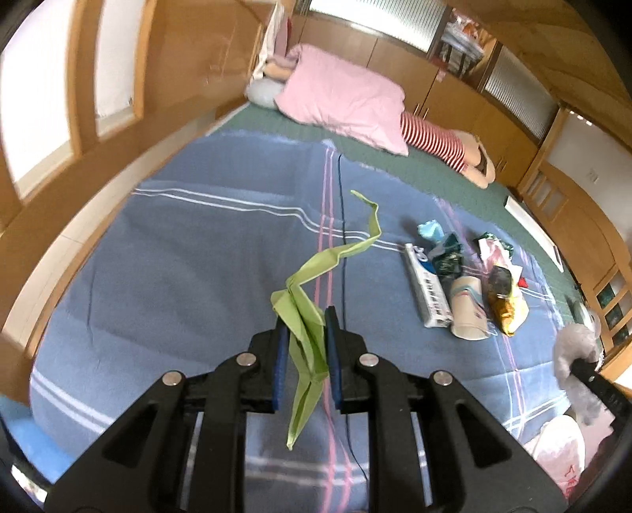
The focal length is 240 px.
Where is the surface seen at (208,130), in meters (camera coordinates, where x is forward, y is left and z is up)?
(0.517, 0.244, 0.311)

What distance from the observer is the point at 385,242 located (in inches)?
14.72

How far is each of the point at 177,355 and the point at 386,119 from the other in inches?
35.09

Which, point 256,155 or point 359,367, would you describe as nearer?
point 359,367

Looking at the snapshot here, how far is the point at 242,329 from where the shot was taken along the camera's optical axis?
21.6 centimetres

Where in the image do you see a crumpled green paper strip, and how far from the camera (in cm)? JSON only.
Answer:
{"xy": [302, 309], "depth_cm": 11.4}

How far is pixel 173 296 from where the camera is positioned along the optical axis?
0.22 m

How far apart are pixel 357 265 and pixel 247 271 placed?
14.6 cm

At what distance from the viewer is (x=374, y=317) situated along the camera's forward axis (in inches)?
10.65

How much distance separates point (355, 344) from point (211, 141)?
1.679 ft

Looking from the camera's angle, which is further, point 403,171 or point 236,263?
point 403,171

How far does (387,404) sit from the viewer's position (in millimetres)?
54

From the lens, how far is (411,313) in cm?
28.8

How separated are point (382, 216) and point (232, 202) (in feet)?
0.85

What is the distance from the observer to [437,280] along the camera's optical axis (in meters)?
0.32

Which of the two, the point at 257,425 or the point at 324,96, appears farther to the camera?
the point at 324,96

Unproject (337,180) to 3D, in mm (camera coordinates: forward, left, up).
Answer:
(473, -63, 150)

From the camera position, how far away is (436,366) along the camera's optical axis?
241 mm
